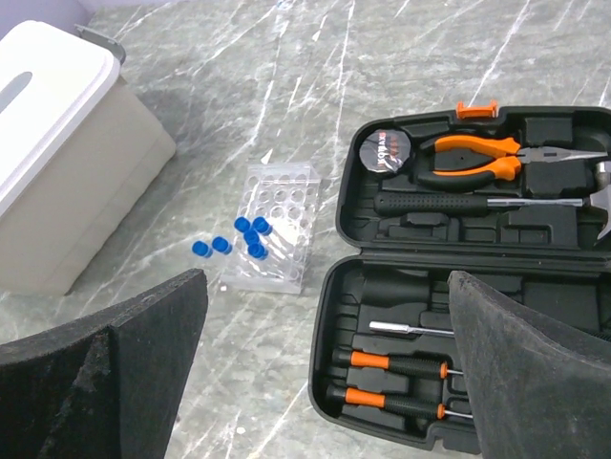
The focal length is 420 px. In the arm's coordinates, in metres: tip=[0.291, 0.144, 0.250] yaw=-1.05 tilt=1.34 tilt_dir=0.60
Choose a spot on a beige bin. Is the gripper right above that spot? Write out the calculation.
Beige bin: at (52, 147)
Spot straight below the gripper: (420, 363)
Gap right in the image: about -0.324 m
Gap up in the image: about 0.197 m
Image right, in the arm's axes = (cos(yaw), sin(yaw)) = (cos(-1.05), sin(-1.05)) = (0.498, -0.867)
Image up, in the arm's axes = (-sin(yaw), cos(yaw)) = (0.867, 0.498)
Move = gap right * image right + gap up * image up = -0.324 * (0.498, -0.867) + 0.197 * (0.867, 0.498) = (0.009, 0.379) m
Goal = tip + move = (0.291, 0.144) + (0.009, 0.379) = (0.300, 0.523) m
Distance to move = sqrt(0.009^2 + 0.379^2) = 0.379 m
Lined up (within 0.02 m)? 0.379 >= 0.02, so no
